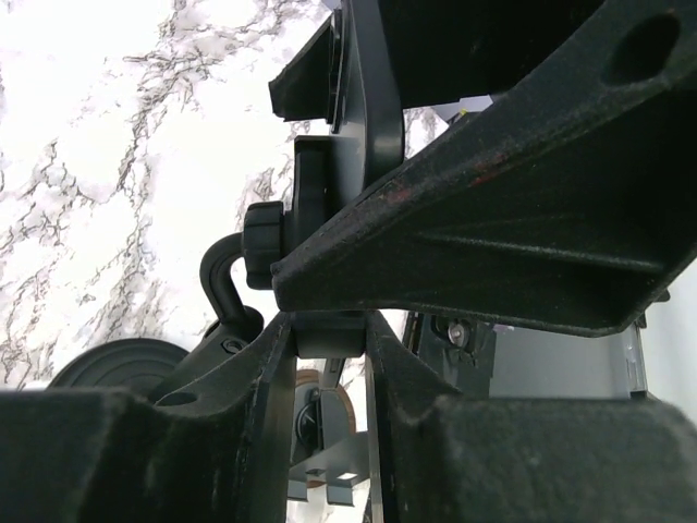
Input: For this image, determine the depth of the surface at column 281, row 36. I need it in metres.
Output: Approx. 0.498 m.
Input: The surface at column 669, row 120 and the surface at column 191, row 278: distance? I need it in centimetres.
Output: Approx. 32.8 cm.
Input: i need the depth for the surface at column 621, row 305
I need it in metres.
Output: Approx. 0.093 m.
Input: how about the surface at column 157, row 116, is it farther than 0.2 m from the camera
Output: Yep.
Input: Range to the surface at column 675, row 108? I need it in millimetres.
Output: Approx. 61 mm.
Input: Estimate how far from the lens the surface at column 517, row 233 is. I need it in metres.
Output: Approx. 0.084 m.
